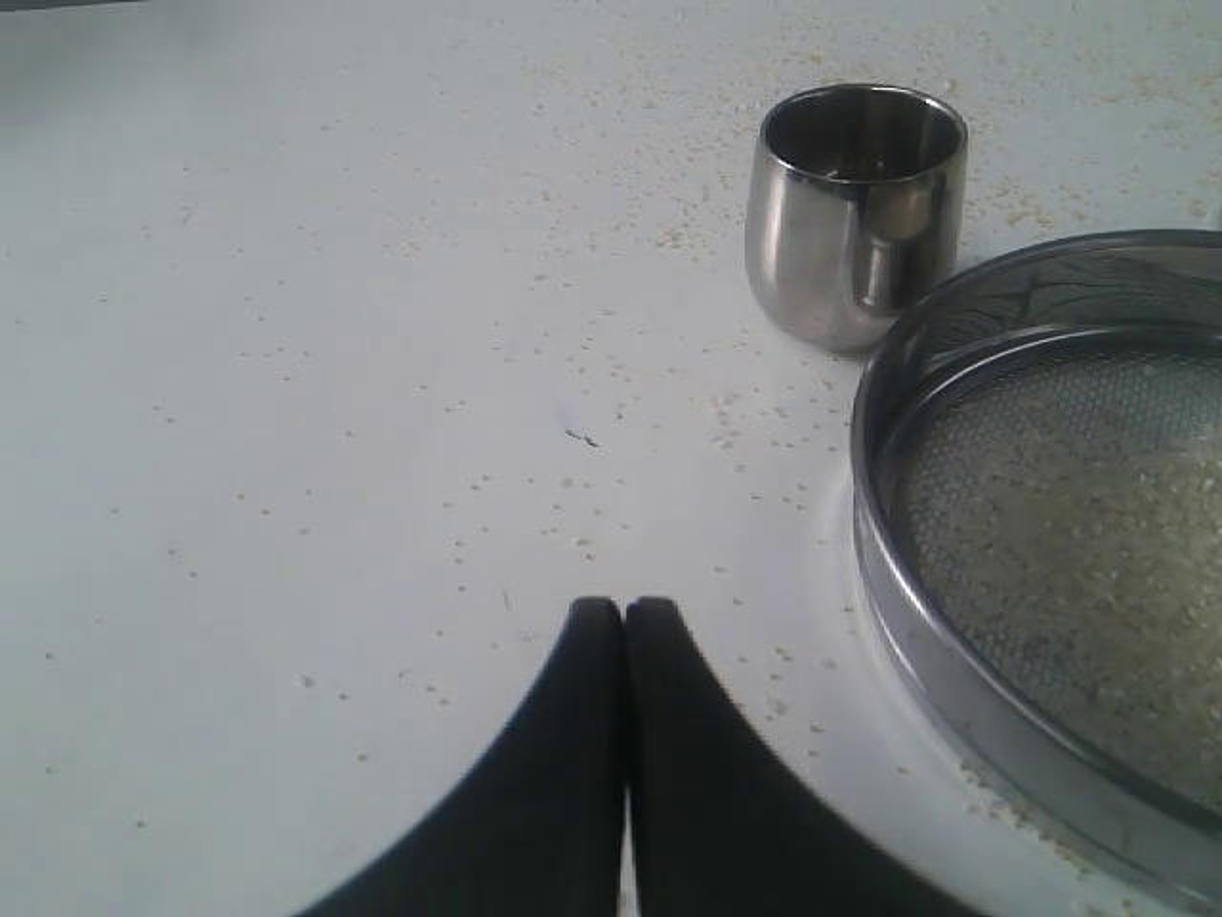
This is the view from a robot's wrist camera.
To place the sieve at the small steel cup, would a person move it down or up in the picture?
=> Up.
Does the width of the small steel cup exceed 160 millimeters? Yes or no?
=> No.
Say right or left: which way should the small steel cup move to be centred horizontally in this photo?
=> Left.
